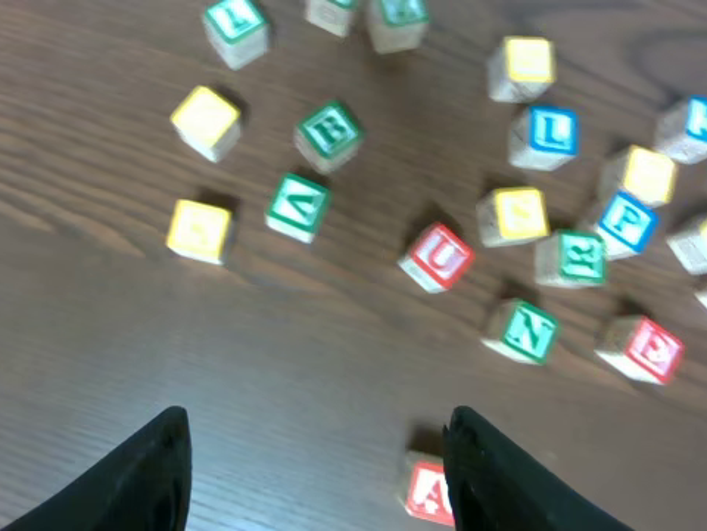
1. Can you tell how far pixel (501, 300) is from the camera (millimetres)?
roughly 330 millimetres
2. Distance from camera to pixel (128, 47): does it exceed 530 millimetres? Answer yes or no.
no
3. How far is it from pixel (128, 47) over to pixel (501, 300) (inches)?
roughly 12.1 inches
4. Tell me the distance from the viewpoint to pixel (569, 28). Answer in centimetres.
roughly 36.7 centimetres
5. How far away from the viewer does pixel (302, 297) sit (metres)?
roughly 0.312 metres
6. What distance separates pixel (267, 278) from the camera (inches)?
roughly 12.2 inches
